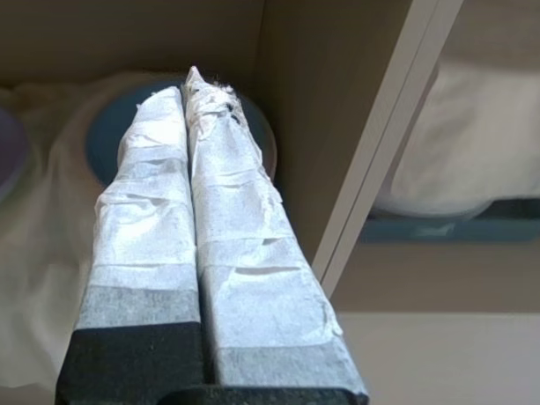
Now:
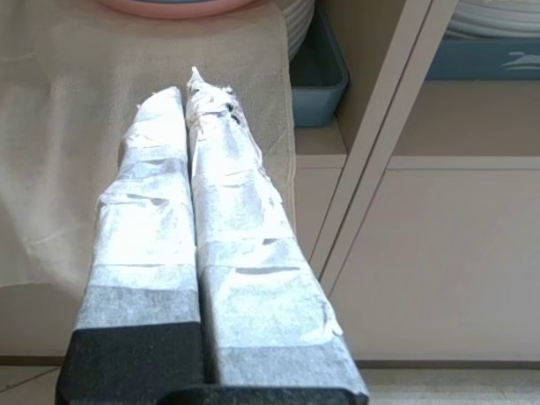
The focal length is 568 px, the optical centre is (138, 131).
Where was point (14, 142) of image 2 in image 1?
[52, 307]
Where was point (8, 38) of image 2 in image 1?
[46, 225]
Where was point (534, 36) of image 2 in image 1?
[433, 217]
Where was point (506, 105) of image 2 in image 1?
[413, 266]
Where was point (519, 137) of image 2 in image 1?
[419, 296]
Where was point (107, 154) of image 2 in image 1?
hidden
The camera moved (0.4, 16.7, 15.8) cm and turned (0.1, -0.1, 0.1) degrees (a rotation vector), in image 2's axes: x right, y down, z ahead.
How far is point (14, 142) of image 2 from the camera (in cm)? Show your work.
In image 1: (52, 307)
Lens distortion: small
With the camera's turn undone = (52, 307) rotated by (-0.1, 0.1, -0.1) degrees = (53, 308)
Shift in y = 308 - 142 = 166 px
Pixels from centre = 308 - 131 = 177 px
Depth = (focal length * move down - pixels from centre * move ahead) / shift = (568 * 16.7 - 177 * 15.8) / 166 = (9485.6 - 2796.6) / 166 = 6689 / 166 = 40.3 cm
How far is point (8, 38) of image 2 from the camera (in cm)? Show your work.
In image 1: (46, 225)
Lens distortion: small
With the camera's turn undone = (46, 225) rotated by (-0.1, 0.1, -0.1) degrees = (47, 226)
Shift in y = 226 - 38 = 188 px
Pixels from centre = 226 - 131 = 95 px
Depth = (focal length * move down - pixels from centre * move ahead) / shift = (568 * 16.7 - 95 * 15.8) / 188 = (9485.6 - 1501) / 188 = 7984.6 / 188 = 42.5 cm
